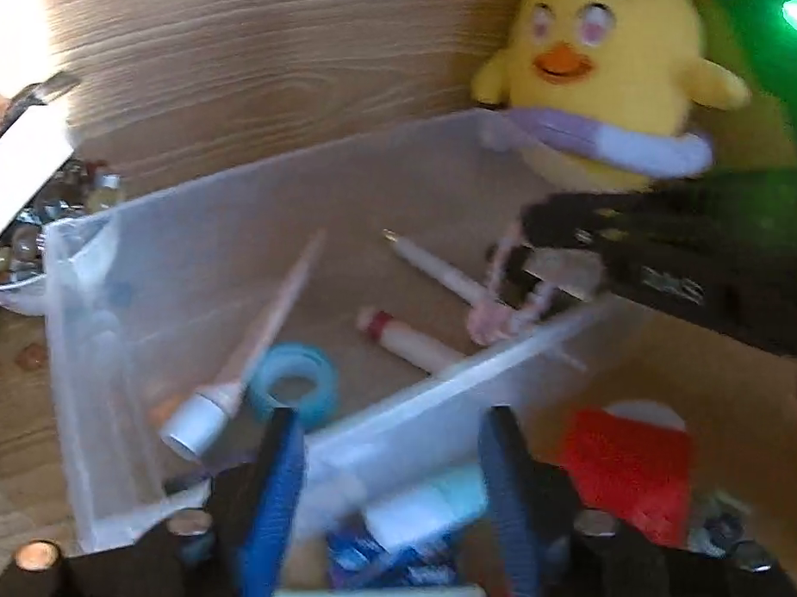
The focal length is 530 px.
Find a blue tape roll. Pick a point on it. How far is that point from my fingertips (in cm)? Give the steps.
Where the fingertips would meet: at (394, 428), depth ≈ 13.1 cm
Blue tape roll: at (291, 359), depth ≈ 23.2 cm
Ahead = object depth - fingertip depth = 23.2 - 13.1 = 10.1 cm
Right of the fingertips ≈ -4.6 cm
Down from the fingertips ≈ -0.4 cm
Distance = √(ahead² + right² + down²) = √(10.1² + (-4.6)² + (-0.4)²) = 11.1 cm
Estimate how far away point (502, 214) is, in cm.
32.9
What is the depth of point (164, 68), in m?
0.29
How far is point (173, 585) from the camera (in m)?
0.06
